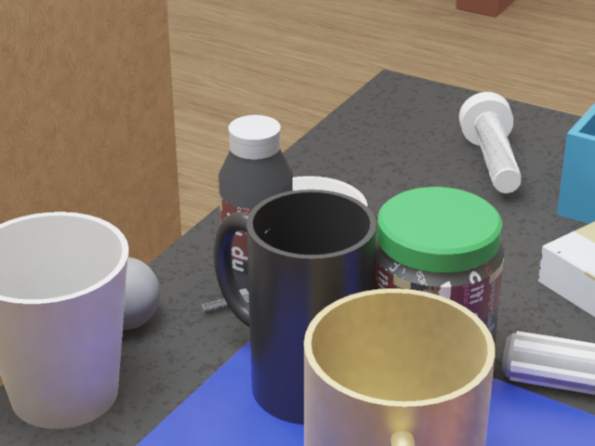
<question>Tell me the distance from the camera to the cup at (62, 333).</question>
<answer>Depth: 62.0 centimetres.</answer>
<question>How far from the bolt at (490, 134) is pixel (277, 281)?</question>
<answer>That's roughly 31.5 centimetres.</answer>
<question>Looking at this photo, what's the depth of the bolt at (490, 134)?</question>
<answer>It's about 88.4 centimetres away.</answer>
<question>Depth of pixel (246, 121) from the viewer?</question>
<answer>Estimated at 73.5 centimetres.</answer>
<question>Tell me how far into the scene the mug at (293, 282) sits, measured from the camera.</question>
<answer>Approximately 61.7 centimetres.</answer>
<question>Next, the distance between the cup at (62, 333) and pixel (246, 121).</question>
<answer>roughly 18.4 centimetres</answer>
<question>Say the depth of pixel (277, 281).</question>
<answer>62.1 centimetres or so.</answer>
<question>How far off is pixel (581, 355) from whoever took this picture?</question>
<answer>That's 67.4 centimetres.</answer>
